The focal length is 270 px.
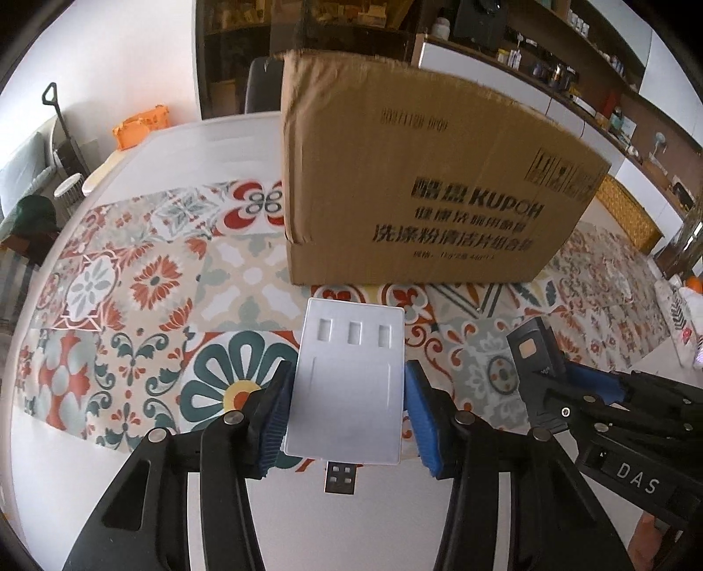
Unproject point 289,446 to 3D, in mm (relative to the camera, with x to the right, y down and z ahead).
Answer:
(-23, 58, 93)

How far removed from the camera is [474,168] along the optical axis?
0.400ft

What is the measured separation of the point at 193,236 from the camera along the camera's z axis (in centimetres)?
22.1

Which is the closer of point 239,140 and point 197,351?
point 197,351

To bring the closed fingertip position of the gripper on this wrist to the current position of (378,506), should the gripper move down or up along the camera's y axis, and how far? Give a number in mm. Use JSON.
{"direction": "down", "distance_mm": 83}

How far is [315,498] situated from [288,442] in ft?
0.20

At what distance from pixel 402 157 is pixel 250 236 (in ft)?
0.52

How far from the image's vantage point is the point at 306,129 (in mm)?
100

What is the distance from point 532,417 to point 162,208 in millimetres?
384

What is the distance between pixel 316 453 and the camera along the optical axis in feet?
0.30

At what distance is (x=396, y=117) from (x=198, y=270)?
0.608 ft

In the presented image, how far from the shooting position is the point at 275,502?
4.54 inches

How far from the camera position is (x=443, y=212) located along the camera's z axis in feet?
0.48

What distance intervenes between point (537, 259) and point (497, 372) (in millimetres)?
108

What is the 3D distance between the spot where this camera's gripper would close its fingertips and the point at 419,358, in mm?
68

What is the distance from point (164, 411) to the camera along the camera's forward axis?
0.435 feet

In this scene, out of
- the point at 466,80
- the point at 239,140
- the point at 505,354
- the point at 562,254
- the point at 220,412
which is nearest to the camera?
the point at 466,80

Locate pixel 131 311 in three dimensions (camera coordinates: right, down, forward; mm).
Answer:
(-178, 10, 168)

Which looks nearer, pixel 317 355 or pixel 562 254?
pixel 317 355

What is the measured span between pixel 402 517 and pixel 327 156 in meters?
0.20

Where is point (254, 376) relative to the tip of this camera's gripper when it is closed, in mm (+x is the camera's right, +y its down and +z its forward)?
(-59, 14, 27)

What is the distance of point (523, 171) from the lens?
0.12 metres

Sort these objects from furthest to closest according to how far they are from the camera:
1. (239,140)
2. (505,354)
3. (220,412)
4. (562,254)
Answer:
1. (239,140)
2. (562,254)
3. (505,354)
4. (220,412)

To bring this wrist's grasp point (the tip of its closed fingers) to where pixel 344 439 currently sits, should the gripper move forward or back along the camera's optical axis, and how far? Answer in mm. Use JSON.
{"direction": "back", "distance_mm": 35}

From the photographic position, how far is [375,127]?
4.02 inches

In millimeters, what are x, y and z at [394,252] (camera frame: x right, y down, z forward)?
(30, -30, 174)
